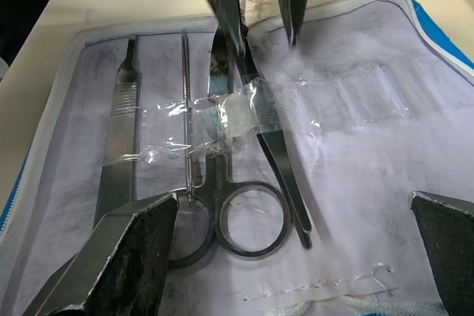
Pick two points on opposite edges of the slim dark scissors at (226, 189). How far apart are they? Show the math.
Actual size ≈ 3.1 cm
Opposite edges: (187, 187), (282, 194)
Size in the image = √((282 − 187)² + (194 − 187)²) = 95 px
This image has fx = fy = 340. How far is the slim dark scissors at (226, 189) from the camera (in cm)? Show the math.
Depth = focal length × actual size / size in the image = 340 × 3.1 / 95 = 11.1 cm
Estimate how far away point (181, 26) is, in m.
0.175
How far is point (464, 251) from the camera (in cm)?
7.3
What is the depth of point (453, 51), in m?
0.151
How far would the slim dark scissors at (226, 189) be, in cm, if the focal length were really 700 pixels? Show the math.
Depth = focal length × actual size / size in the image = 700 × 3.1 / 95 = 22.8 cm
